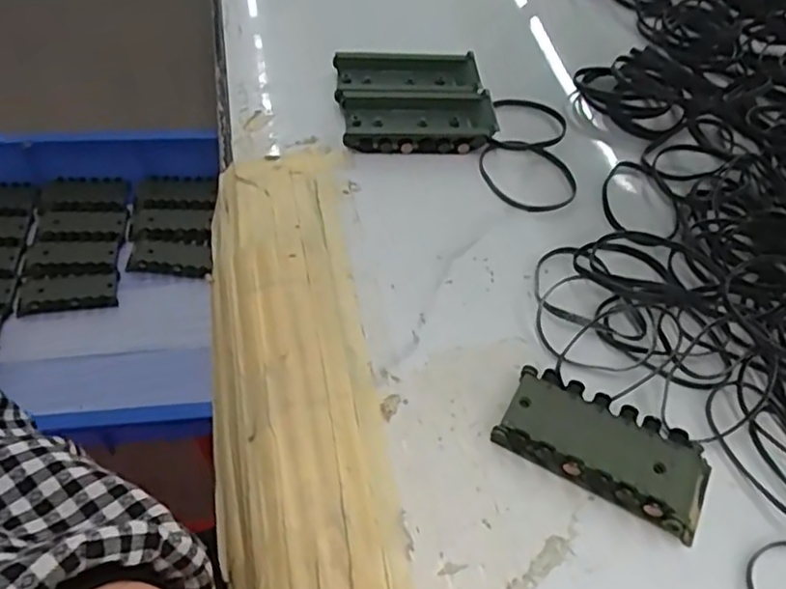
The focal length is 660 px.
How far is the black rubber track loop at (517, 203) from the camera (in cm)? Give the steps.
Edges: (478, 166), (576, 190)
Actual size ≈ 6.4 cm
Size in the image = √((576 - 478)² + (190 - 166)²) = 101 px
Distance from the camera = focal length · actual size / size in the image = 660 · 6.4 / 101 = 41.8 cm
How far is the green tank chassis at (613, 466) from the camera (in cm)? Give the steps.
Edges: (512, 398), (703, 502)
Actual size ≈ 10.2 cm
Size in the image = √((703 - 512)² + (502 - 398)²) = 217 px
Distance from the camera = focal length · actual size / size in the image = 660 · 10.2 / 217 = 31.0 cm
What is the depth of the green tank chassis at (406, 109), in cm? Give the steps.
Edges: (336, 102), (492, 101)
Actual size ≈ 10.6 cm
Size in the image = √((492 - 336)² + (102 - 101)²) = 156 px
Distance from the camera = focal length · actual size / size in the image = 660 · 10.6 / 156 = 44.8 cm
